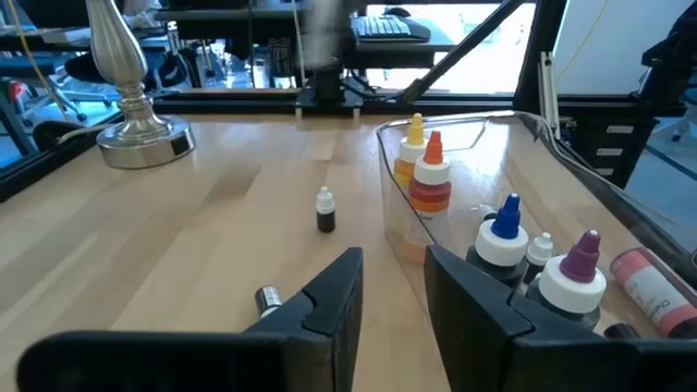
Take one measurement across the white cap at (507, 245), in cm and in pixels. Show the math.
Real size ~ 2.9 cm
Edges: (476, 237), (525, 250)
Size in the image = sqrt((525 - 476)**2 + (250 - 237)**2) = 51 px
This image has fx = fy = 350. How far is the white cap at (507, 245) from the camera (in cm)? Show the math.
Distance = focal length * real size / size in the image = 350 * 2.9 / 51 = 19.9 cm
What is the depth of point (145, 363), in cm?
3.7
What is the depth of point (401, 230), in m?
0.326
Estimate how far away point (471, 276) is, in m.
0.081
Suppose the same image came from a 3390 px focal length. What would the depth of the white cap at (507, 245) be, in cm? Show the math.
Distance = focal length * real size / size in the image = 3390 * 2.9 / 51 = 192.8 cm
